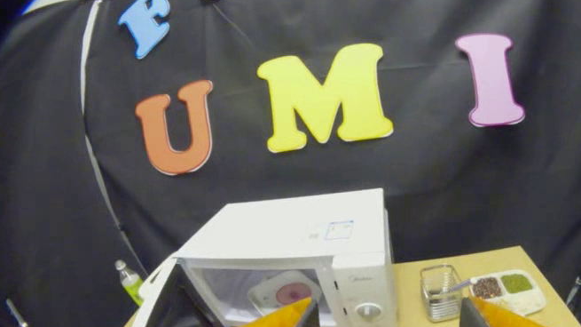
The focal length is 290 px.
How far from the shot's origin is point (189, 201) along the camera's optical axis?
0.892 metres

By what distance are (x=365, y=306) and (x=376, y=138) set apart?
0.511 meters

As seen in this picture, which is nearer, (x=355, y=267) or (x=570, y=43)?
(x=355, y=267)

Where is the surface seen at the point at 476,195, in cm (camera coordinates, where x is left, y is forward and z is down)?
(-52.2, 66.9, 9.4)

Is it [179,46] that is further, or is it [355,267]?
[179,46]

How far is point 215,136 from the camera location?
825 mm

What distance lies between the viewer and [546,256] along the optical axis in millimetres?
615

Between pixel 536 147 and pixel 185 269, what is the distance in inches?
36.93

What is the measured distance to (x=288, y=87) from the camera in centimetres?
79.2

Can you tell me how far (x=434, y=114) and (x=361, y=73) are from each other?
0.770ft

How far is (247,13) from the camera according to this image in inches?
29.64

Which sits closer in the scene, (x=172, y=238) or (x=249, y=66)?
(x=249, y=66)

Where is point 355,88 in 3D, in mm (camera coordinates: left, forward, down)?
(-165, 738, -235)

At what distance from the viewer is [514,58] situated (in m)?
0.538

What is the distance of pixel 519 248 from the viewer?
21.40 inches

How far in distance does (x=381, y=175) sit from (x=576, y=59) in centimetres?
74.3

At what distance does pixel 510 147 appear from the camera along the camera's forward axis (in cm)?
60.4

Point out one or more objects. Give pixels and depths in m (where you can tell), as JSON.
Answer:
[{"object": "microwave", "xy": [305, 258], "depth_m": 0.413}, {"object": "glass", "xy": [439, 291]}, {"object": "tray", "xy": [511, 290], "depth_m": 0.395}]
